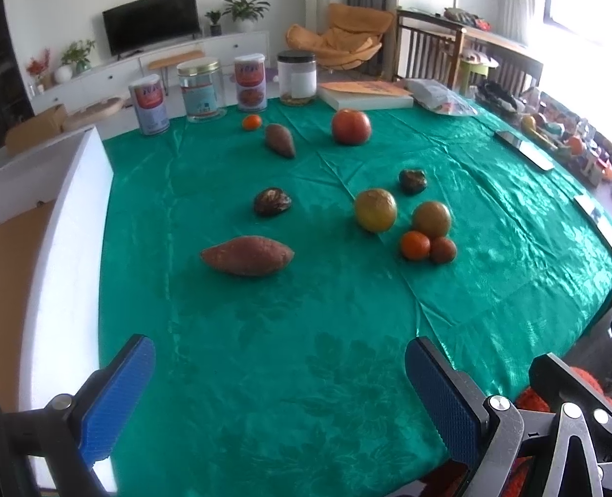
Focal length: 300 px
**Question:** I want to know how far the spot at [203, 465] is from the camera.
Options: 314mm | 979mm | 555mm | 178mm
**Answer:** 178mm

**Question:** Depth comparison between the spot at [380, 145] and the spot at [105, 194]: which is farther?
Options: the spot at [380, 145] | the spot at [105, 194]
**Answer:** the spot at [380, 145]

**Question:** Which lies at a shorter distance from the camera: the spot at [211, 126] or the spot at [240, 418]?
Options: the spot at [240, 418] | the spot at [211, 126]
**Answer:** the spot at [240, 418]

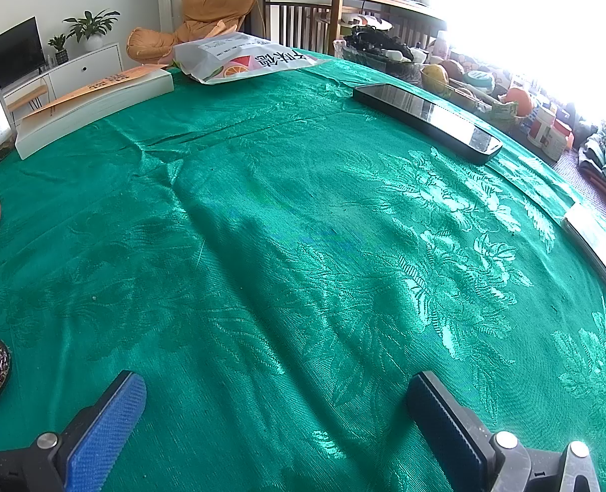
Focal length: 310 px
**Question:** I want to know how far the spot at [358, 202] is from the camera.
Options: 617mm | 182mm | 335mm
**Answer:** 182mm

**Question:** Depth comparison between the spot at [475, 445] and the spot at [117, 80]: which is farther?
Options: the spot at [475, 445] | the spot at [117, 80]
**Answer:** the spot at [117, 80]

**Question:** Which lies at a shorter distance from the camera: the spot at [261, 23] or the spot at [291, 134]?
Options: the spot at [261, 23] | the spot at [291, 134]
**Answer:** the spot at [291, 134]

